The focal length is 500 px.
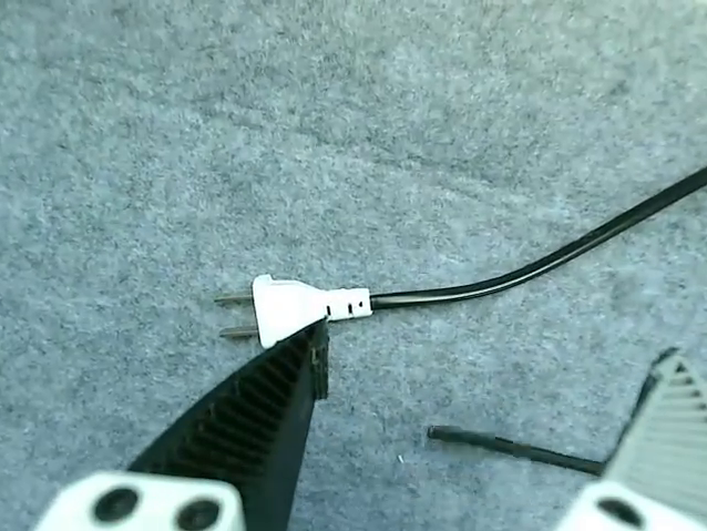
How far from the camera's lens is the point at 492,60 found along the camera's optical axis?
153 millimetres

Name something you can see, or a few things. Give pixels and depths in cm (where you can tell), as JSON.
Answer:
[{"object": "thin black cable", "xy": [509, 449]}, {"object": "white plug", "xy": [293, 309], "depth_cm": 16.7}]

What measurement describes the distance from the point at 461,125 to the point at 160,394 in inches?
5.78

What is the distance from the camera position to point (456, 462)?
18.8 cm

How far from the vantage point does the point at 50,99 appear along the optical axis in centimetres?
16.8

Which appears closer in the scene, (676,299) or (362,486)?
(676,299)

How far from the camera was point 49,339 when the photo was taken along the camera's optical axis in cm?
19.1

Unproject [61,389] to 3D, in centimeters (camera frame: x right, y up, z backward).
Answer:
(-11.4, -4.8, -19.6)

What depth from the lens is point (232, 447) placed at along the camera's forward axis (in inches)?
3.50

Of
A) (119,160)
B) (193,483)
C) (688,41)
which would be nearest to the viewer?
(193,483)

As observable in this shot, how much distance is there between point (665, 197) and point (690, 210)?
0.034 feet

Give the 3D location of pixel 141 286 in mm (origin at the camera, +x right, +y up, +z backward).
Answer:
(-77, -8, -182)

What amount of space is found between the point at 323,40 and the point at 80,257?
0.11 meters

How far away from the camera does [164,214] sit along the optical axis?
17.5cm

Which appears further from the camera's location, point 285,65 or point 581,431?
point 581,431

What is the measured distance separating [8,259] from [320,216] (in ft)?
0.39

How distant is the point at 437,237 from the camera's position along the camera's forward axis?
16.8 centimetres

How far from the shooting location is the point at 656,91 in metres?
0.15
